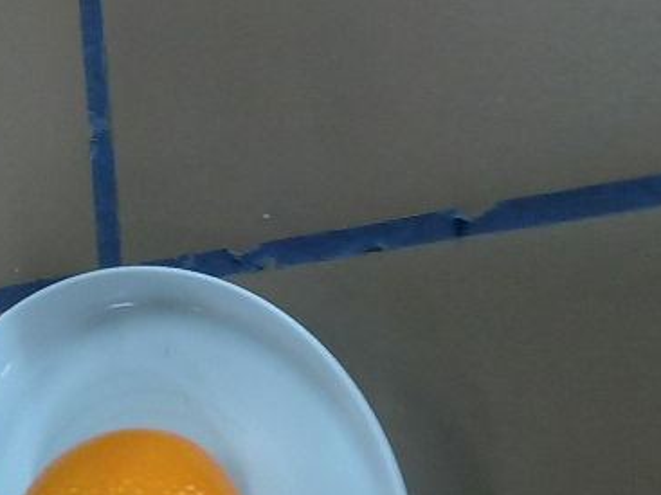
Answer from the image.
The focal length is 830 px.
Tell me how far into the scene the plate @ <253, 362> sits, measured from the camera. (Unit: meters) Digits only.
0.280
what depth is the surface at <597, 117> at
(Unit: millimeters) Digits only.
272
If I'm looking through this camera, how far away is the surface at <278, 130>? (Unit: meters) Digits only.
0.297
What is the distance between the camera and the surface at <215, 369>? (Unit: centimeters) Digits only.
28.5
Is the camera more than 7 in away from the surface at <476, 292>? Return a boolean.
True
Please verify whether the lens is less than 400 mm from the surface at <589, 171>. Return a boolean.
True
